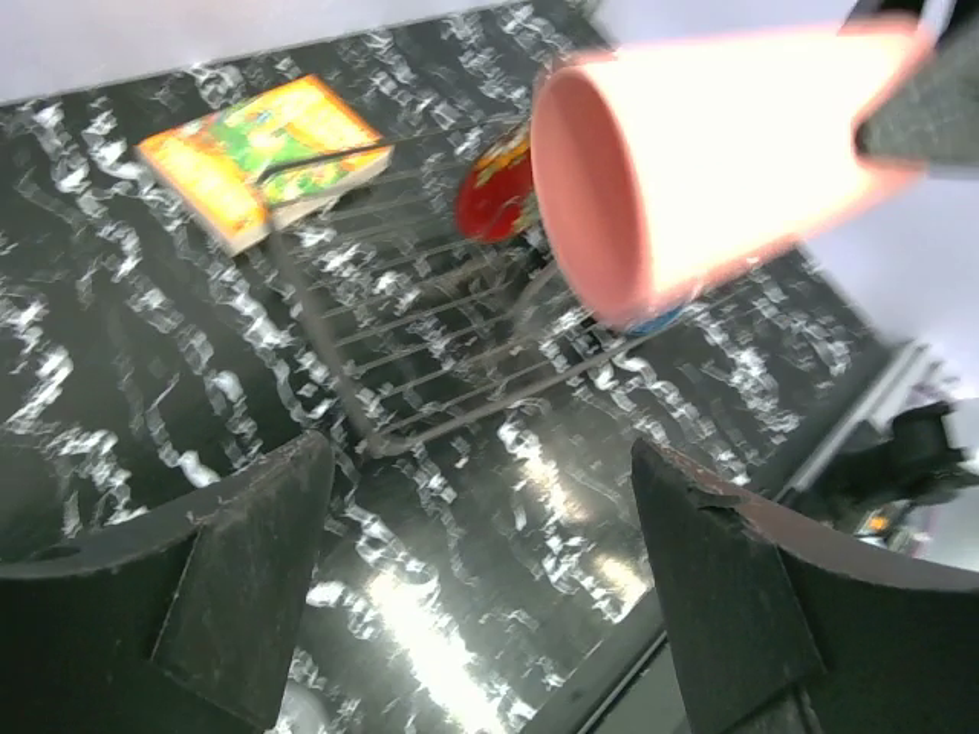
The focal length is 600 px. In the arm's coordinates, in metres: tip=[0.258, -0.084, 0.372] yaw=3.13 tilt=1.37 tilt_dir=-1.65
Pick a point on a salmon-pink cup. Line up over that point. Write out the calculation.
Salmon-pink cup: pixel (689, 156)
Where the gripper would land: (332, 607)
Error right in the picture ≈ 0.051 m
Error up in the picture ≈ 0.087 m
Picture right, in the arm's axes = (cos(yaw), sin(yaw)) = (cos(3.13), sin(3.13)) = (-1.000, 0.012)
Picture up, in the arm's axes = (-sin(yaw), cos(yaw)) = (-0.012, -1.000)
Move = error right × picture right + error up × picture up = 0.051 × (-1.000, 0.012) + 0.087 × (-0.012, -1.000) = (-0.052, -0.086) m
New position = tip + move = (0.258, -0.084) + (-0.052, -0.086) = (0.206, -0.170) m
Distance to move = √((-0.052)² + (-0.086)²) = 0.100 m
Lined up before the move (within 0.02 m)? 0.100 ≥ 0.02, so no
